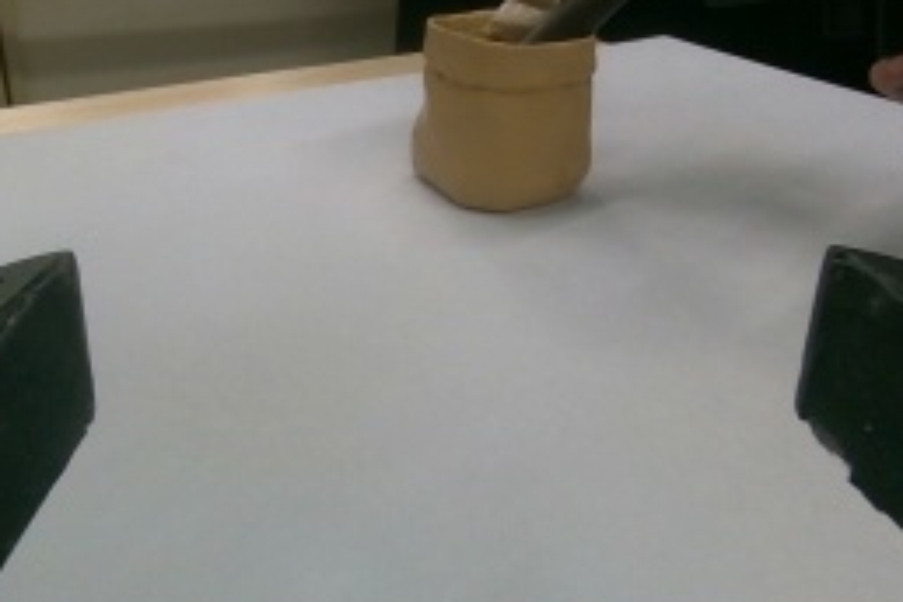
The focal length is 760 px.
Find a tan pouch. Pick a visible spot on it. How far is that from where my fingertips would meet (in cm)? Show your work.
Where the fingertips would meet: pixel (433, 282), depth ≈ 11.4 cm
Tan pouch: pixel (509, 96), depth ≈ 31.8 cm
Ahead = object depth - fingertip depth = 31.8 - 11.4 = 20.4 cm
Right of the fingertips ≈ 4.9 cm
Down from the fingertips ≈ -6.4 cm
Distance = √(ahead² + right² + down²) = √(20.4² + 4.9² + (-6.4)²) = 21.9 cm
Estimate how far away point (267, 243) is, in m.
0.31
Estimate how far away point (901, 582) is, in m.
0.18
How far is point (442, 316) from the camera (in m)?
0.27
